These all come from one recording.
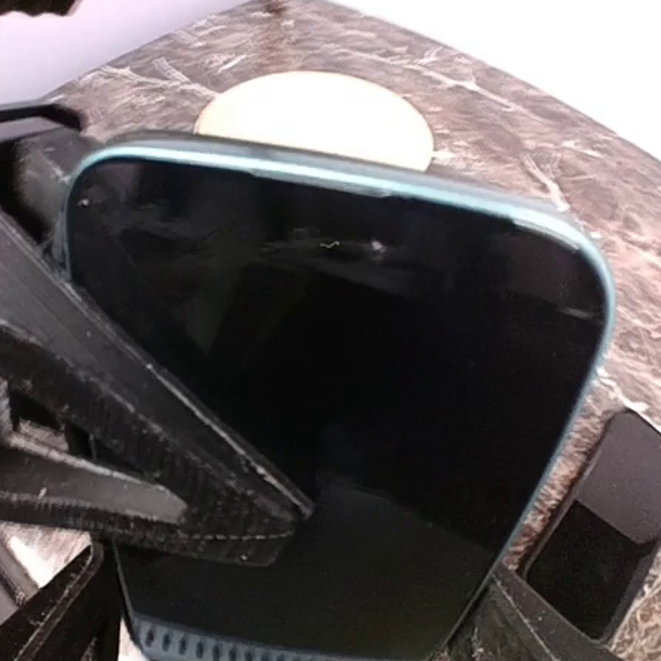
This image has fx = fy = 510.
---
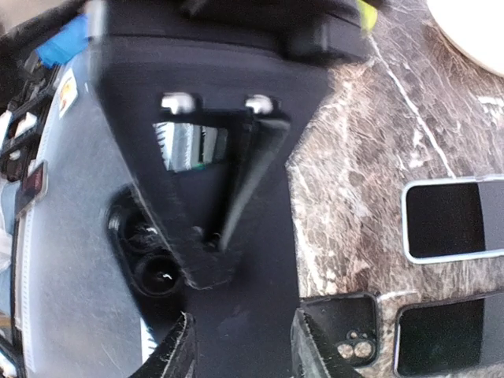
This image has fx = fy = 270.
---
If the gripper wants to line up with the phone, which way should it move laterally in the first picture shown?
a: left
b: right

b

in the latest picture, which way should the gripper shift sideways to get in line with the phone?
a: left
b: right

b

